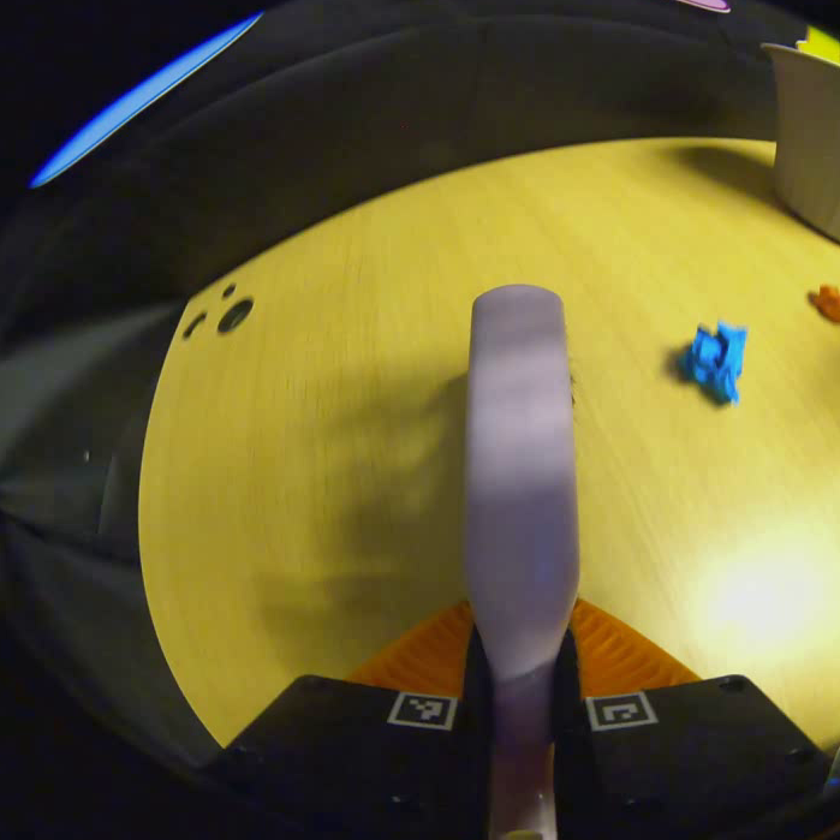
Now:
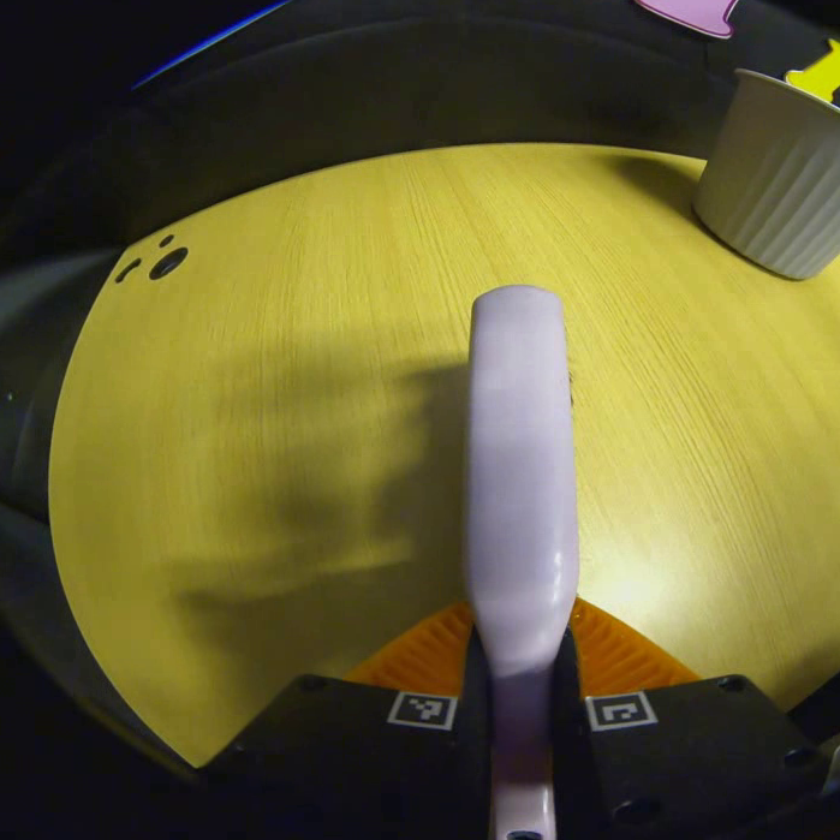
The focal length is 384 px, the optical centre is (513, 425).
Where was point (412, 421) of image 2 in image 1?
hidden
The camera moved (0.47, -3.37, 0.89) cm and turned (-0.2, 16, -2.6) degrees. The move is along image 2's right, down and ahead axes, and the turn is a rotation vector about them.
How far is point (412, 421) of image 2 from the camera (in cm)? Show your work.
Same point in image 1: hidden, so can't triangulate
Estimated depth: about 20.4 cm
